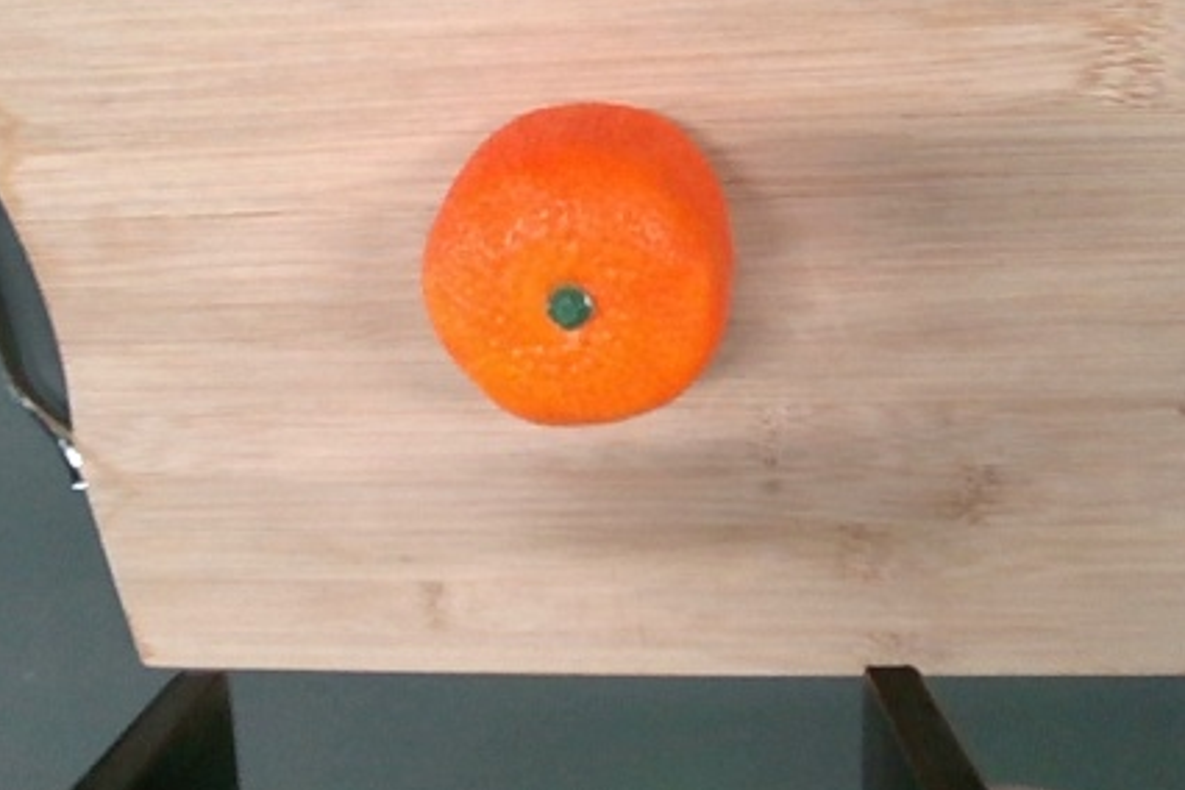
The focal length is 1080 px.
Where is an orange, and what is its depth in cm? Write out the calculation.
Pixel: (571, 268)
Endpoints: (578, 104), (578, 424)
Size in pixels = 424 - 104 = 320 px
Real size: about 6.8 cm
Depth = focal length * real size / size in pixels = 1080 * 6.8 / 320 = 22.9 cm
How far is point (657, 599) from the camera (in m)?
0.31
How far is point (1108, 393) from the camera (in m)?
0.27
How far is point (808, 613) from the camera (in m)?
0.31
